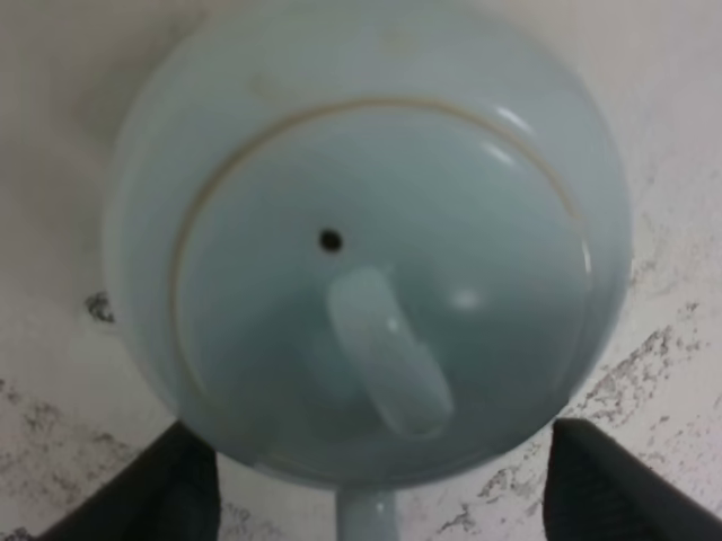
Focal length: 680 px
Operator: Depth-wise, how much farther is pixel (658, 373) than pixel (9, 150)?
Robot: 3.6cm
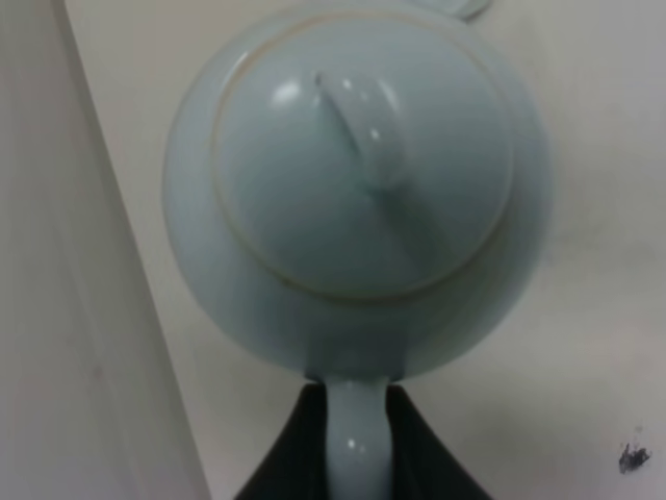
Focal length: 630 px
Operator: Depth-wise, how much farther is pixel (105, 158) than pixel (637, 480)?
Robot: 14.6cm
